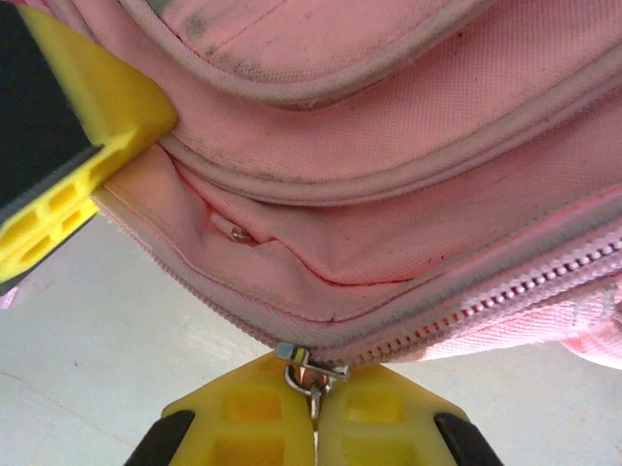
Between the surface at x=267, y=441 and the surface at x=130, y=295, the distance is 0.15 meters.
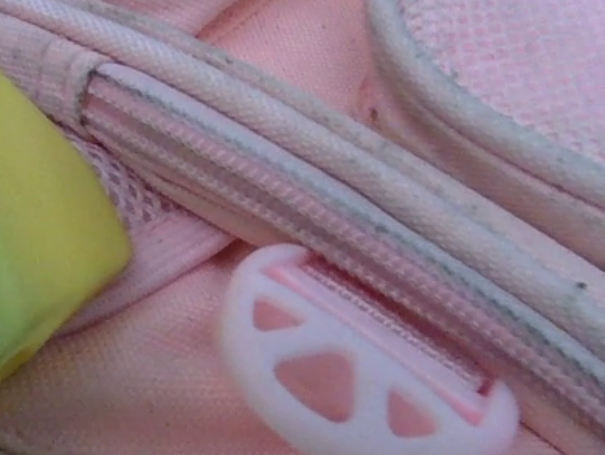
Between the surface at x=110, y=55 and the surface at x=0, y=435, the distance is 0.05 meters.
